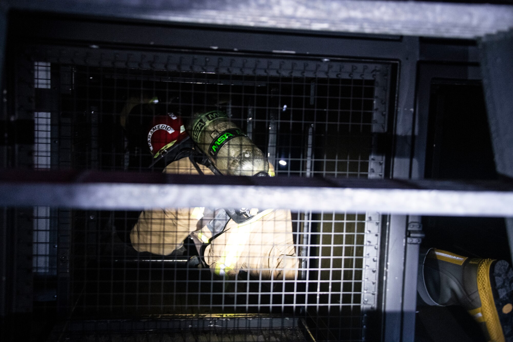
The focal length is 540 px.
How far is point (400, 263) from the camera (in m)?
1.95
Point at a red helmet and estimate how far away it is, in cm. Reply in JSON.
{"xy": [165, 133], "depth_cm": 263.9}
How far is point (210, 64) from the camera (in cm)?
184.6
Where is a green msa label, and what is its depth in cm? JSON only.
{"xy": [223, 140], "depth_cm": 219.9}
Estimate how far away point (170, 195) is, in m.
1.33
